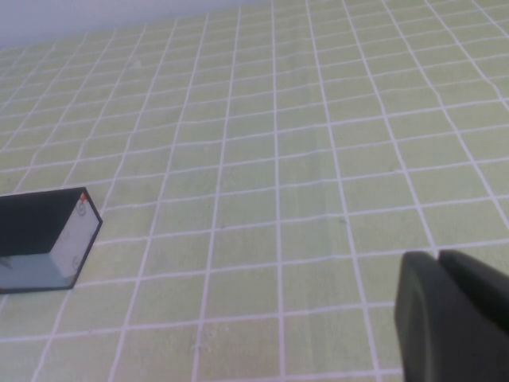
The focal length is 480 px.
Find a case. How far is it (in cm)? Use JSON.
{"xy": [48, 239], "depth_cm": 32.1}
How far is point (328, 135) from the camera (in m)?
0.409
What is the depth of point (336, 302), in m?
0.286
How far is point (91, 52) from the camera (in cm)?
67.7
